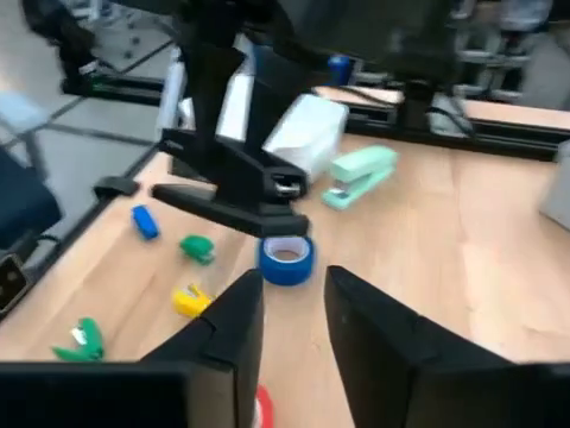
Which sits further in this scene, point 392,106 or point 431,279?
point 392,106

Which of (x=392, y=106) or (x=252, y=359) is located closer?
(x=252, y=359)

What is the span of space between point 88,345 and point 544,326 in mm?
405

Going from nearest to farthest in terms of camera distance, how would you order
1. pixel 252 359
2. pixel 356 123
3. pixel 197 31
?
pixel 252 359, pixel 197 31, pixel 356 123

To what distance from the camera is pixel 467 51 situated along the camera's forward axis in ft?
6.457

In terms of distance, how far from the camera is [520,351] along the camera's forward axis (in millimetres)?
345

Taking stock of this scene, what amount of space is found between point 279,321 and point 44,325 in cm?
21.8

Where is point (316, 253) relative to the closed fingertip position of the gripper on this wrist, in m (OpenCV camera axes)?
(0.031, 0.024, 0.314)

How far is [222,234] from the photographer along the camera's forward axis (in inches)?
17.25

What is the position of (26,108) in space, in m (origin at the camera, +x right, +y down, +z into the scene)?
(-0.675, -0.275, 0.952)

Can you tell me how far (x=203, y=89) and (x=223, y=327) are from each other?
0.547 ft

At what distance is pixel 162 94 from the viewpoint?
2.216 ft

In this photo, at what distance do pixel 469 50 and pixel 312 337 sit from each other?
2085 mm

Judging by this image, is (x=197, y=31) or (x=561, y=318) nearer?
(x=197, y=31)

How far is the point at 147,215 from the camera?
426 millimetres

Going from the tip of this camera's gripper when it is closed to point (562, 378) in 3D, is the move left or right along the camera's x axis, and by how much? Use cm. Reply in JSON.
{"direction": "right", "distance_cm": 2.3}

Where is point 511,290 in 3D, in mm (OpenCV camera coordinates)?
(223, 76, 396)

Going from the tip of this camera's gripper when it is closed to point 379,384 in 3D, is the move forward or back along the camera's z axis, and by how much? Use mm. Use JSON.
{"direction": "back", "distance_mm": 38}

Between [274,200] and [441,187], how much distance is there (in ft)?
1.272

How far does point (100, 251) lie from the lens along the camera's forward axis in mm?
410

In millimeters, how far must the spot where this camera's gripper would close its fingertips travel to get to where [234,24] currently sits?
142

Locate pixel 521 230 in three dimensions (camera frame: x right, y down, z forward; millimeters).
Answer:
(274, 19, 466)

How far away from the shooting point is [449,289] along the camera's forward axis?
39.4 centimetres

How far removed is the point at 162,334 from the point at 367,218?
0.268m

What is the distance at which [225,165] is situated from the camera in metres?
0.224

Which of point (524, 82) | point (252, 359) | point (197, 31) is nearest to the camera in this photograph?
point (252, 359)

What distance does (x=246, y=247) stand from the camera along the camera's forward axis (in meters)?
0.425
